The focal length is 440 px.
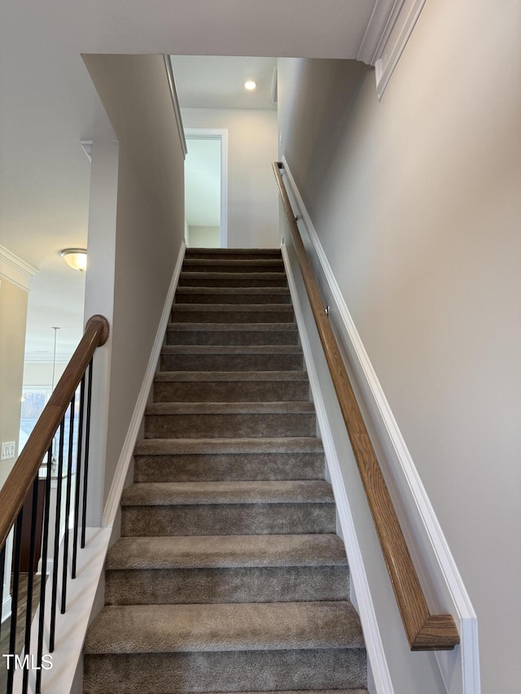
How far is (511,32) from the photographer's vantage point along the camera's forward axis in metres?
0.76

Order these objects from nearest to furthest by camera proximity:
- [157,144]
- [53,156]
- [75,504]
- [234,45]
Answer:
[234,45], [75,504], [53,156], [157,144]

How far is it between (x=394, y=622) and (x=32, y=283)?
4040 millimetres

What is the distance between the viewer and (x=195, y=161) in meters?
6.56

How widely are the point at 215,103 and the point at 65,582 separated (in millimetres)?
5529

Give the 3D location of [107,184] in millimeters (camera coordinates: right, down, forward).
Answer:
(-656, -696, 1885)

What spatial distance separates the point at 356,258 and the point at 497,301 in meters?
0.92

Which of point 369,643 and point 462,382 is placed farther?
point 369,643

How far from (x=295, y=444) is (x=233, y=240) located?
147 inches

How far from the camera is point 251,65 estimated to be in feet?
16.1

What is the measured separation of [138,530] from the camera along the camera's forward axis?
1.89 meters

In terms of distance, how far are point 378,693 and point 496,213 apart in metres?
1.40

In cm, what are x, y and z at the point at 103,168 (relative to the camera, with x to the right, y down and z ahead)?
(-67, -77, 190)

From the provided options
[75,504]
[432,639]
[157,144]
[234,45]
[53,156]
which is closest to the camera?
[432,639]

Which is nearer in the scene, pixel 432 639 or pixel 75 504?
pixel 432 639

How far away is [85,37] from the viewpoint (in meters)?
1.35

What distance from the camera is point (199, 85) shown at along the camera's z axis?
5.21 meters

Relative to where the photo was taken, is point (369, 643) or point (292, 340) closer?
point (369, 643)

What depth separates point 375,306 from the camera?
1.45 meters

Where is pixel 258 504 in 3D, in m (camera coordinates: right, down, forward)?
(-0.01, 0.69, 1.93)

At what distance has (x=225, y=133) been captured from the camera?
5520 mm

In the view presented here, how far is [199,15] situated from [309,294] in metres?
1.09

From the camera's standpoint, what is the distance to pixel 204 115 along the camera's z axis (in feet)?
18.2
